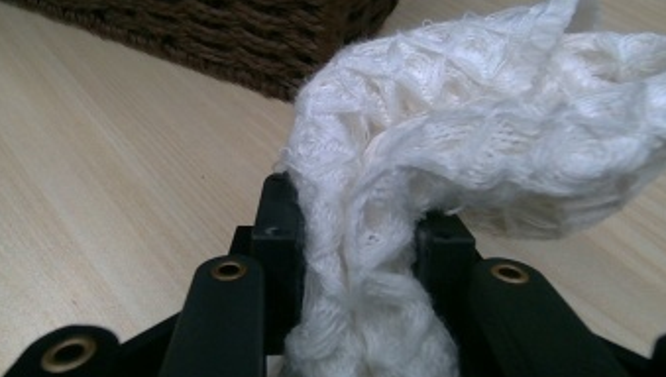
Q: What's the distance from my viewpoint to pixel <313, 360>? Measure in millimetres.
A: Depth: 76 mm.
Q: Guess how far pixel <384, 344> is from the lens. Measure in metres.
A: It's 0.075 m away.
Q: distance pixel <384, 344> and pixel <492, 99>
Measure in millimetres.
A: Roughly 50 mm in a straight line.
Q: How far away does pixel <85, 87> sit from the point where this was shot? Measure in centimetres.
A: It's roughly 19.4 cm from the lens.
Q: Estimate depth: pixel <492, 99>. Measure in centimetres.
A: I'd estimate 8.4 cm.
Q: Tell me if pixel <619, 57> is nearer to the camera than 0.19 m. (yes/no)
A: yes
